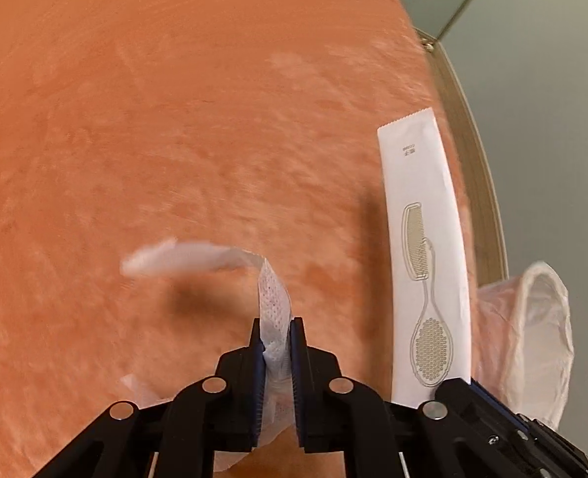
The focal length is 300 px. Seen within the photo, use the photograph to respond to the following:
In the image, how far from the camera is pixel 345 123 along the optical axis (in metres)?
0.271

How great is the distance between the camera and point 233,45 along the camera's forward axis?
0.866 ft

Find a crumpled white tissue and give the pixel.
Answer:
(271,298)

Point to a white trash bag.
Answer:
(538, 337)

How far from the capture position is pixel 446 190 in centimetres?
15.8

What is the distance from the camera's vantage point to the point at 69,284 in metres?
0.148

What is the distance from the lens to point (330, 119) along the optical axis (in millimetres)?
266

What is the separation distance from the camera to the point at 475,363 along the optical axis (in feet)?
0.808

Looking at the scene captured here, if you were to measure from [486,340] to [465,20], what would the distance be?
2.013 meters

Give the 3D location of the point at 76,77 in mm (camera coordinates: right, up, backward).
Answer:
(-192, 148, -192)

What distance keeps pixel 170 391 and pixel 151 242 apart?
0.304 feet

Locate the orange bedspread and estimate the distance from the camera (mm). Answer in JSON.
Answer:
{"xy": [128, 124], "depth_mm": 197}

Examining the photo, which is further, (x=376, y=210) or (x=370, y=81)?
(x=370, y=81)

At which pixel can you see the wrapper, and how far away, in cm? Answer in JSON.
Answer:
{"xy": [424, 248], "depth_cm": 15.7}

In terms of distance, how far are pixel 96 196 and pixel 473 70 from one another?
181.9 centimetres

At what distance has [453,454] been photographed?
0.150 ft

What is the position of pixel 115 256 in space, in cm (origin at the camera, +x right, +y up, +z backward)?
(-11.0, -1.0, -16.5)

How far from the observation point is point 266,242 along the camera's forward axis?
0.205 m

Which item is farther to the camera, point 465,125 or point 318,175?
point 465,125

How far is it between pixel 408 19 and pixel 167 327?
2.190ft

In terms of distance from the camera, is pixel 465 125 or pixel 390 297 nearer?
pixel 390 297
